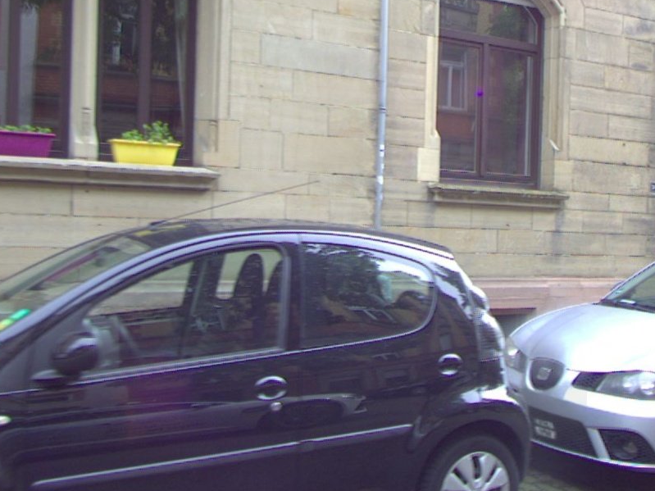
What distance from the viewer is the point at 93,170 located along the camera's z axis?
582 centimetres

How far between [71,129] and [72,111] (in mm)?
152

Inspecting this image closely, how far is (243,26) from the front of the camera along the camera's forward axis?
639cm

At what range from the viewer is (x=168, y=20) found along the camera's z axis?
6.75 m

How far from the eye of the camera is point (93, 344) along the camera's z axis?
4.26 m

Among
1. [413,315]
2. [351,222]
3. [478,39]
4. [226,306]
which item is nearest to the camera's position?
[413,315]

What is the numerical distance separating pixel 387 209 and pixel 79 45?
2931 mm

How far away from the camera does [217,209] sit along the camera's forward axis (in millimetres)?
6285

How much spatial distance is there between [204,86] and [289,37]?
33.2 inches

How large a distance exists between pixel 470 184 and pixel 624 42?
2.60m

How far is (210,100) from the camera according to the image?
6262mm

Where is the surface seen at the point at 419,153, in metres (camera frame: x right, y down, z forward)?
(0.84, -0.81, 7.36)

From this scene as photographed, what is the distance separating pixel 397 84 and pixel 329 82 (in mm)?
764

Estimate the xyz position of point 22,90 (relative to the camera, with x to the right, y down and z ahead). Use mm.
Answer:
(-3874, -1891, 10262)

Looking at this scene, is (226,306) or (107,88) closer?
(226,306)

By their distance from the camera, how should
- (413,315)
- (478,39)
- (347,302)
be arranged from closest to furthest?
(413,315) < (347,302) < (478,39)

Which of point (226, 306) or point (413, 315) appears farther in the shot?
point (226, 306)

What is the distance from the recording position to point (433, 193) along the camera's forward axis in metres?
7.44

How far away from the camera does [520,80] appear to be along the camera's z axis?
8526 millimetres

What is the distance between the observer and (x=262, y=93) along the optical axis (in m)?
6.45

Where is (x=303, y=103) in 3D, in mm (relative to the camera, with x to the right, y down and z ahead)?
(-198, -1120, 6628)

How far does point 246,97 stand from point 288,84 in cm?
41
